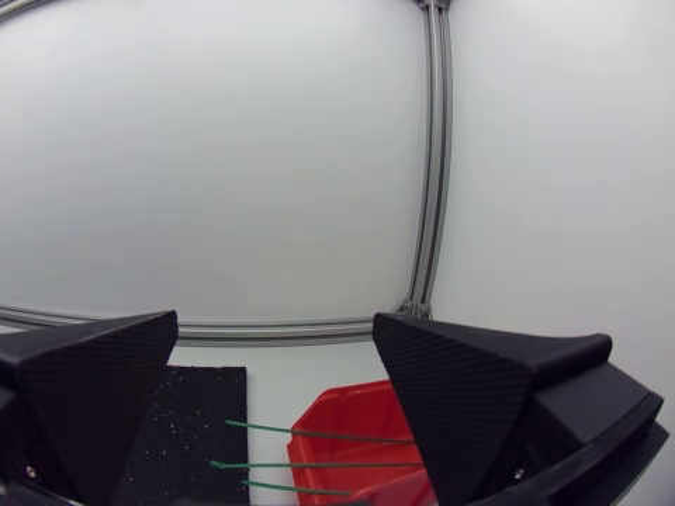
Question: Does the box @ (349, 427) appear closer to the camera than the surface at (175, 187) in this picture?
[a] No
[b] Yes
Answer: b

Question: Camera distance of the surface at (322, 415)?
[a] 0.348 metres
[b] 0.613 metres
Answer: a

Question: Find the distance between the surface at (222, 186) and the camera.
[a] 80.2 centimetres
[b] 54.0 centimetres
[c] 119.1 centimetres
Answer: b

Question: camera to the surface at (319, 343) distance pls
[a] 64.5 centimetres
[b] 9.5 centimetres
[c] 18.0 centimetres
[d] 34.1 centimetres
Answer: a

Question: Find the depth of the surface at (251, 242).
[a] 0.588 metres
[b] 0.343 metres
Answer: a

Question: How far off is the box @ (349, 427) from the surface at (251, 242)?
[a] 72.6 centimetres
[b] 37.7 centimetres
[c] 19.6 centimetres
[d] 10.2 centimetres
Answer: b

